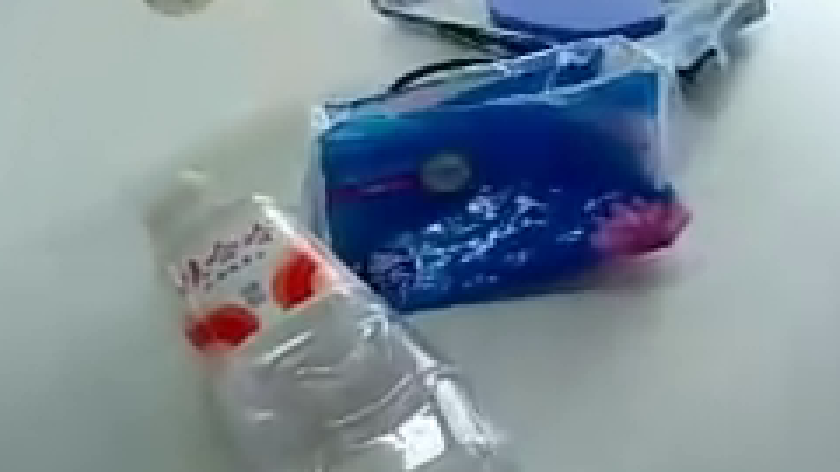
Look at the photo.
Suppose you list the objects from nearest to farthest relative to the camera. Is the blue packet at 498,180 listed earlier than the blue disc at 537,5?
A. no B. yes
B. yes

For which would a laser rangefinder at the camera measure a longer light flight time: the blue disc at 537,5 or the blue packet at 498,180?
A. the blue disc B. the blue packet
A. the blue disc

If this photo were rotated 180 degrees, which would then sit nearer the top edge, the blue disc at 537,5 or the blue packet at 498,180?
A. the blue packet B. the blue disc
A. the blue packet

Sorting by position in the frame with the highest in the image listed first, which of the blue disc at 537,5 or the blue packet at 498,180 comes first?
A. the blue packet B. the blue disc
B. the blue disc

